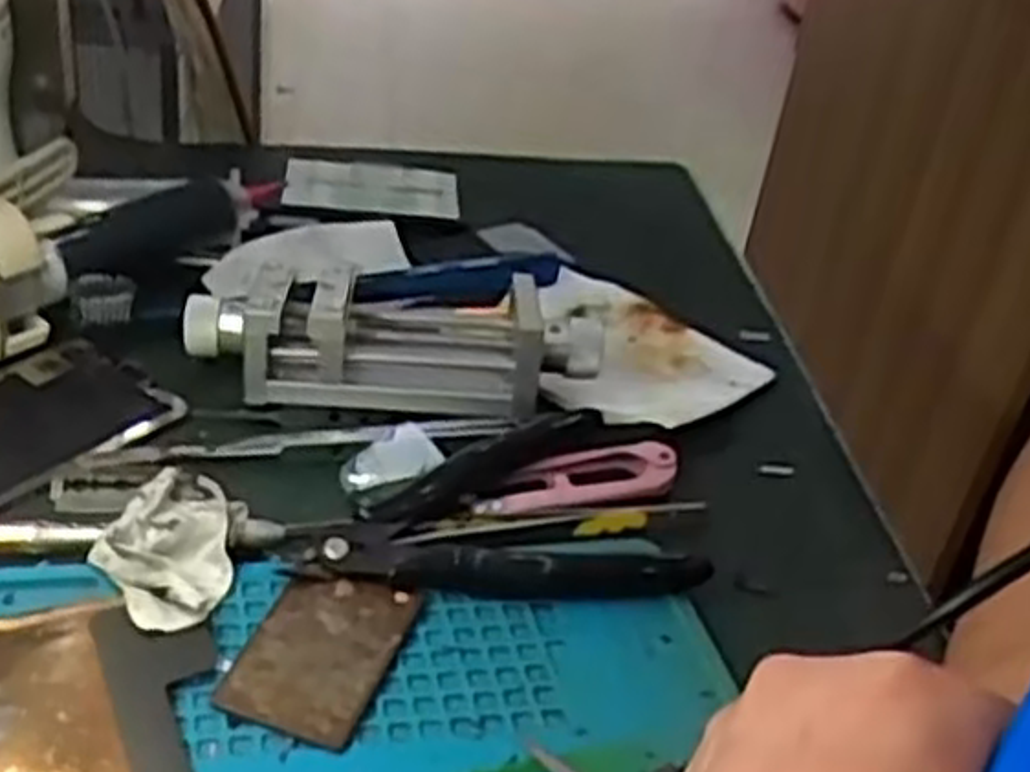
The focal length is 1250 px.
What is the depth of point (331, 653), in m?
0.329
